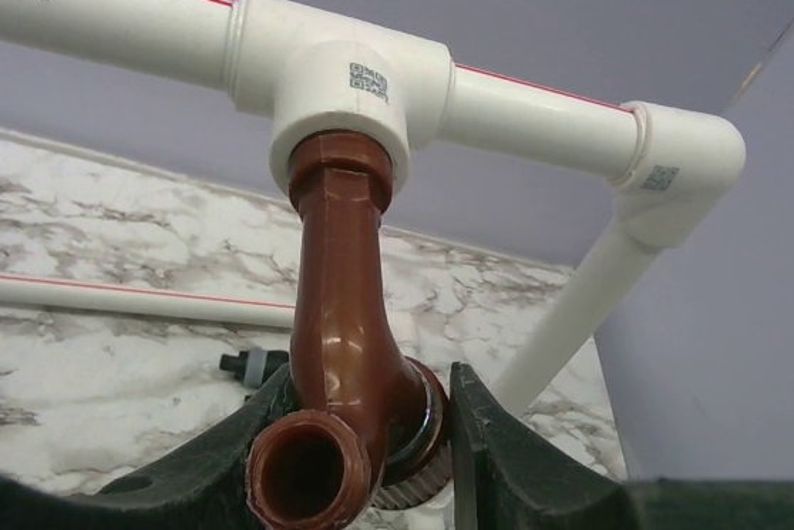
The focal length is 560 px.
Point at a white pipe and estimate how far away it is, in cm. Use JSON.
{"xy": [618, 260], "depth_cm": 23.5}
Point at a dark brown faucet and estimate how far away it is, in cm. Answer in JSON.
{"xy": [362, 465], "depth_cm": 8.8}
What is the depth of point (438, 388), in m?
0.135
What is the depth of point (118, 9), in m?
0.140
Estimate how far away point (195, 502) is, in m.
0.063
